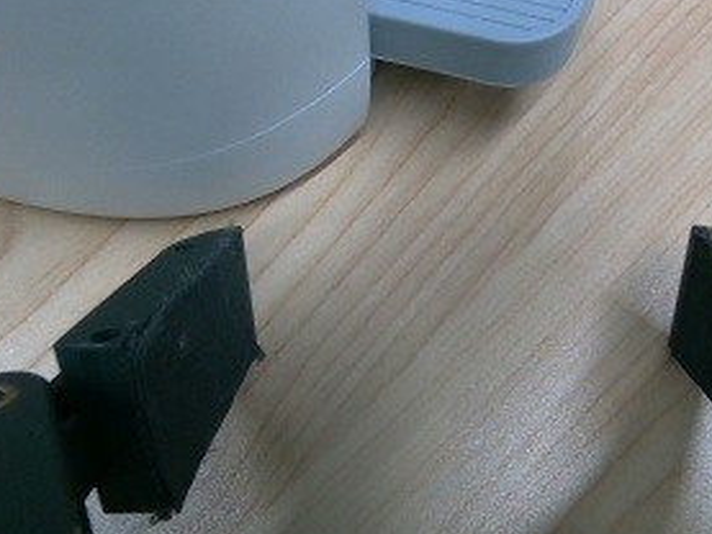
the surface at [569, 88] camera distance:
124 millimeters
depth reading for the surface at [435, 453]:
92 millimeters
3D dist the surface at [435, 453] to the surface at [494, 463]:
10 millimeters
